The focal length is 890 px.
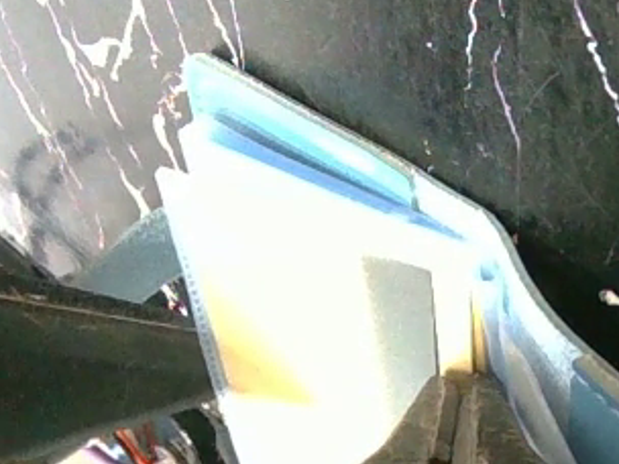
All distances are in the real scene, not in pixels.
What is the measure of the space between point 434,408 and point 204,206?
0.06 metres

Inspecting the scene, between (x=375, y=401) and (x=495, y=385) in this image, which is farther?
(x=375, y=401)

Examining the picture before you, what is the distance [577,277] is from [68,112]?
16.7cm

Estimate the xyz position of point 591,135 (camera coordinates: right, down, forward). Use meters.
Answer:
(0.034, -0.012, 0.103)

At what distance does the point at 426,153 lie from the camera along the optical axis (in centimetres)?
13.2

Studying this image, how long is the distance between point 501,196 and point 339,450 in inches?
3.12

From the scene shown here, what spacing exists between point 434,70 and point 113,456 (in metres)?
0.32

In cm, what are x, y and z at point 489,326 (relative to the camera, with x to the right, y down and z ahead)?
(2.8, 1.5, 13.4)

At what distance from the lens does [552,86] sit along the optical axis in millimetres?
105

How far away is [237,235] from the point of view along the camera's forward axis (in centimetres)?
16.6

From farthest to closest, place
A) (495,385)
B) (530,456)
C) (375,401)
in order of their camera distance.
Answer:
(375,401), (495,385), (530,456)

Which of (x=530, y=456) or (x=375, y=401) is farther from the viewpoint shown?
(x=375, y=401)

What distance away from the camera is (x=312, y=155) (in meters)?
0.15

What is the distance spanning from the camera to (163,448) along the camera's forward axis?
1.202 feet

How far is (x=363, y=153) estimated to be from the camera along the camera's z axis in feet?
0.47

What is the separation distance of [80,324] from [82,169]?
99 mm

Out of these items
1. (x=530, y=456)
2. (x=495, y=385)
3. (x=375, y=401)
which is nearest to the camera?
(x=530, y=456)

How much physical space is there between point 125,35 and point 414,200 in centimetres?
8.5

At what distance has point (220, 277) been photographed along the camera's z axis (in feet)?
0.56

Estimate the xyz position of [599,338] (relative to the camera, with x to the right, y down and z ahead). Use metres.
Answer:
(0.041, 0.015, 0.121)

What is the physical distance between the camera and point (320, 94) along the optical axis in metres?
0.15

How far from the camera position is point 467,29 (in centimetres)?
11.2
